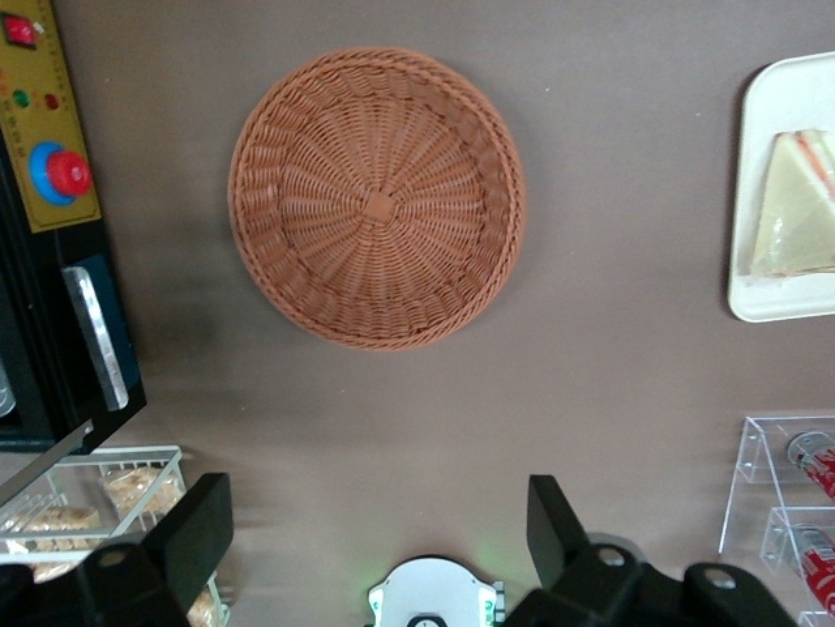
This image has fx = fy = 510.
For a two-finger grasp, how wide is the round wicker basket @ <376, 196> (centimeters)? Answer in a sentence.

It's about 28.9 cm across.

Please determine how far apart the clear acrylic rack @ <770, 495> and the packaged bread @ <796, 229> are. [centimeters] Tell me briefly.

Just about 37.2 cm.

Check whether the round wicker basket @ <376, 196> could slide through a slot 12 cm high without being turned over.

Yes.

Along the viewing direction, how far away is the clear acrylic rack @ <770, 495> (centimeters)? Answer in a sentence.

The camera is 65.7 cm from the clear acrylic rack @ <770, 495>.

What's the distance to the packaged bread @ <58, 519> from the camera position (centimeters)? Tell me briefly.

60.5 cm, roughly.

